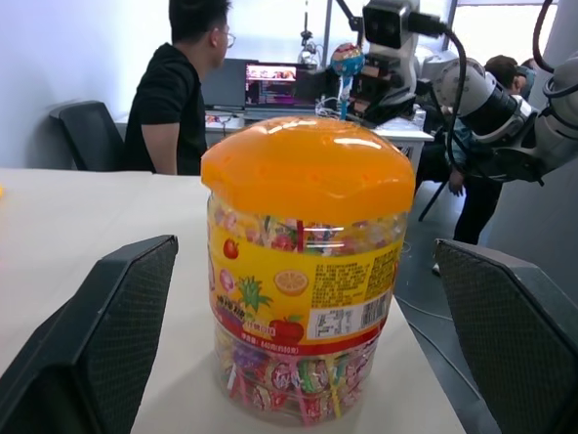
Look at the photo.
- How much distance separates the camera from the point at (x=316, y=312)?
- It's 0.237 m away.
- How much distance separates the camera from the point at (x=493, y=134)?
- It's 0.458 m away.
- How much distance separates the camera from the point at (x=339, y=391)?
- It's 0.283 m away.
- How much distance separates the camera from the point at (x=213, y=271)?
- It's 0.260 m away.
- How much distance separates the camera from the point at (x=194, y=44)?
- It's 1.165 m away.
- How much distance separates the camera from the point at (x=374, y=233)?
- It's 0.226 m away.
